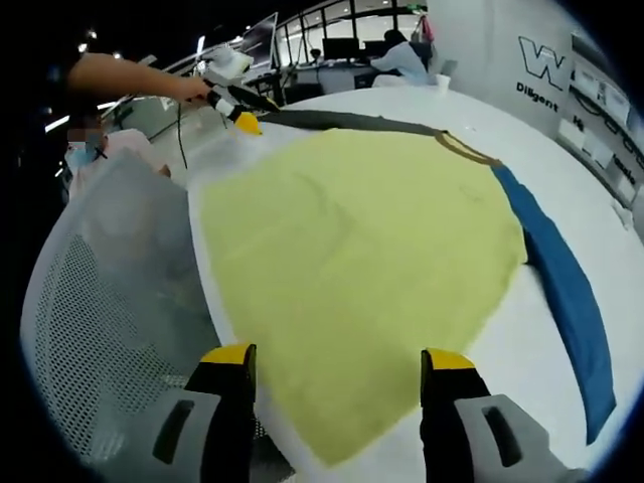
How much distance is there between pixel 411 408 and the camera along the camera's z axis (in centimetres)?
10.4

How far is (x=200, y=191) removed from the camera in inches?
11.21

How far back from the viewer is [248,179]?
0.280m

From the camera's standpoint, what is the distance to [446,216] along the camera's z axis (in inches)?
7.85

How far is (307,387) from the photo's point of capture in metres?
0.121

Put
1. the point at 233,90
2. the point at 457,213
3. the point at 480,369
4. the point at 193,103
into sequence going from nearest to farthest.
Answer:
the point at 480,369
the point at 457,213
the point at 193,103
the point at 233,90

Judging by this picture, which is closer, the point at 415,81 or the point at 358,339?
the point at 358,339

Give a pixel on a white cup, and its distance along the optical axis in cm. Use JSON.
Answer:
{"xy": [441, 83], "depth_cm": 63.8}

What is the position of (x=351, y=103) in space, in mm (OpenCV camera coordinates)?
(49, -413, 489)

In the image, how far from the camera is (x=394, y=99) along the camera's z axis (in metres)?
0.514

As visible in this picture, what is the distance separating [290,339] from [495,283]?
180 millimetres

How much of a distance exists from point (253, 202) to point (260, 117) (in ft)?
1.387

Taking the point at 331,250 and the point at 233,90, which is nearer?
the point at 331,250

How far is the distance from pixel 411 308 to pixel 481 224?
0.428 feet

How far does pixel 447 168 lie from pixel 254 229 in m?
0.262

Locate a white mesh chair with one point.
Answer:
(111, 302)

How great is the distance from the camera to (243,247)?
0.661ft

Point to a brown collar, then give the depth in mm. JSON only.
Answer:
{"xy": [465, 149], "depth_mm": 287}

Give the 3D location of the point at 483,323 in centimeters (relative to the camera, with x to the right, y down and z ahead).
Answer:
(11.8, 5.7, 13.1)

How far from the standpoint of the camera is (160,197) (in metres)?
0.217
